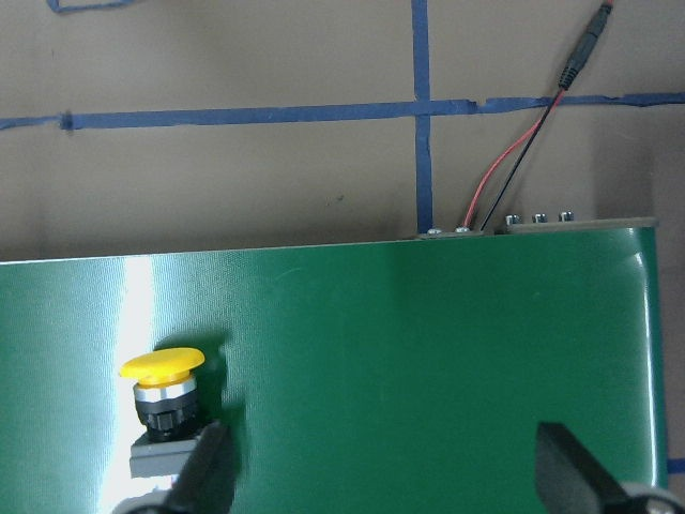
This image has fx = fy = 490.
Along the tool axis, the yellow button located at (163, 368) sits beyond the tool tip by 8.4 centimeters.
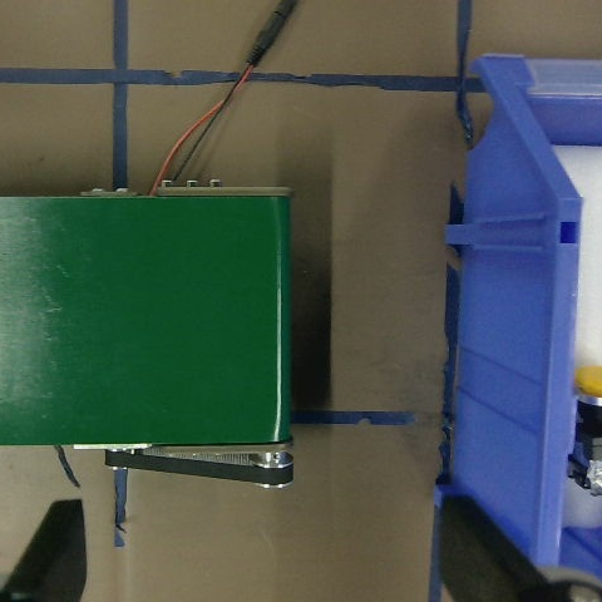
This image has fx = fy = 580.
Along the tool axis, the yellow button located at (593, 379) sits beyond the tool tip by 22.0 centimeters.
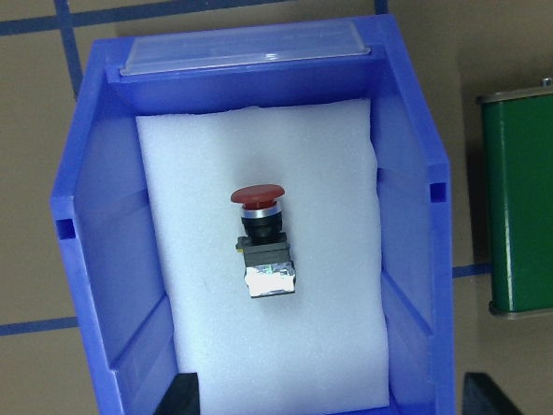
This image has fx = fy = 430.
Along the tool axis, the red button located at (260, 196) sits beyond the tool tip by 14.3 centimeters.
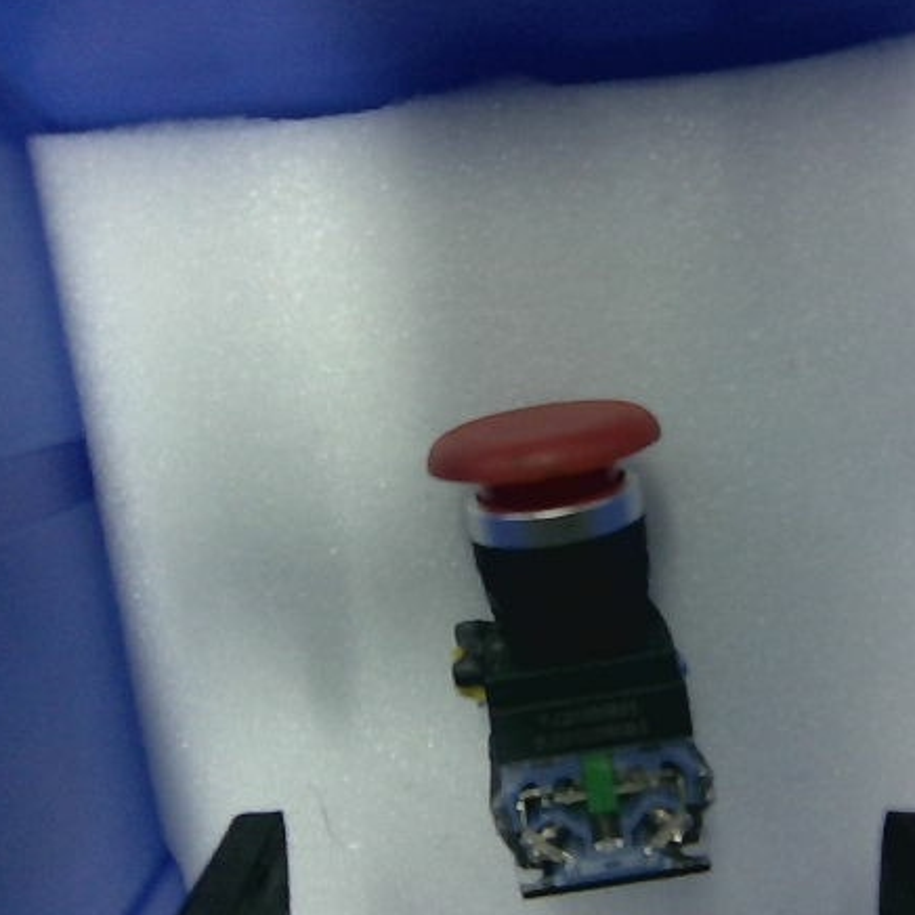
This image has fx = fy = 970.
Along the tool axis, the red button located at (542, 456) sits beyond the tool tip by 0.7 centimeters.
